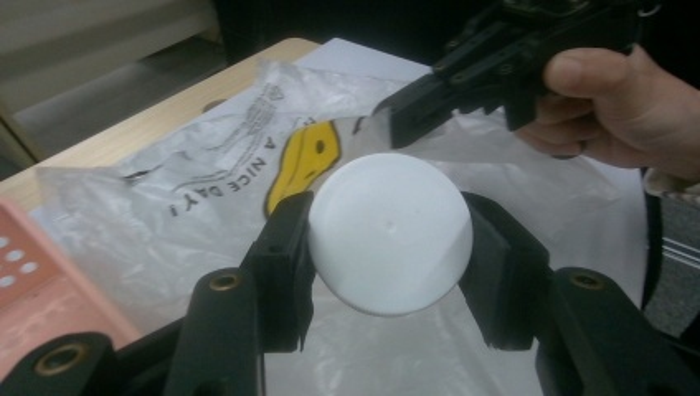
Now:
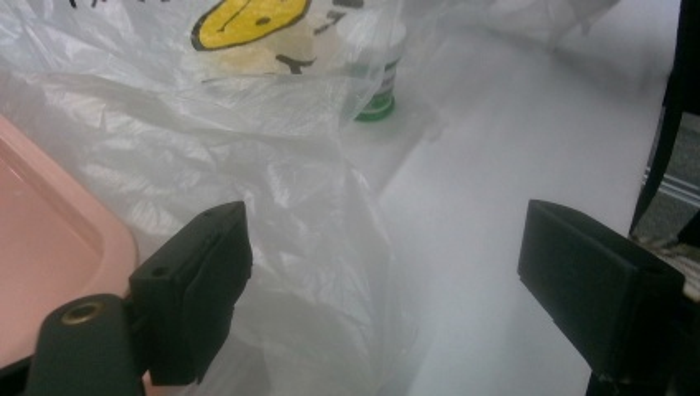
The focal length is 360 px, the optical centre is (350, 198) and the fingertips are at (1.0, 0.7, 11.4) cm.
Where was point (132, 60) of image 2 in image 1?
[224, 249]
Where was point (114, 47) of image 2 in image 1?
[208, 241]
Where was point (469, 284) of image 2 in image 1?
out of view
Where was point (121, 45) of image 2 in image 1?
[212, 237]
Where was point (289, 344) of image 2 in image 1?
out of view
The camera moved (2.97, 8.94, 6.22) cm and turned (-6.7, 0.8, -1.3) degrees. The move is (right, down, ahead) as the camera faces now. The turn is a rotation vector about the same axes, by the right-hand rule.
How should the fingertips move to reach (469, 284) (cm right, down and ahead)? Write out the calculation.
In image 1: out of view, so can't triangulate
Depth ≈ 17.4 cm
Right of the camera = (x - centre x) * depth / focal length = (469 - 350) * 17.4 / 360 = 5.8 cm
Down from the camera = (y - centre y) * depth / focal length = (284 - 198) * 17.4 / 360 = 4.2 cm
From the fingertips = (right, down, depth) - fingertips = (5.8, 4.2, 17.4) - (1.0, 0.7, 11.4) = (4.8, 3.5, 6.0) cm
Between the fingers? no
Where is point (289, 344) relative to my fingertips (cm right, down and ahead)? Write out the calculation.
In image 1: out of view, so can't triangulate
Depth ≈ 15.4 cm
Right of the camera = (x - centre x) * depth / focal length = (289 - 350) * 15.4 / 360 = -2.6 cm
Down from the camera = (y - centre y) * depth / focal length = (344 - 198) * 15.4 / 360 = 6.2 cm
From the fingertips = (right, down, depth) - fingertips = (-2.6, 6.2, 15.4) - (1.0, 0.7, 11.4) = (-3.6, 5.5, 4.0) cm
Between the fingers? no
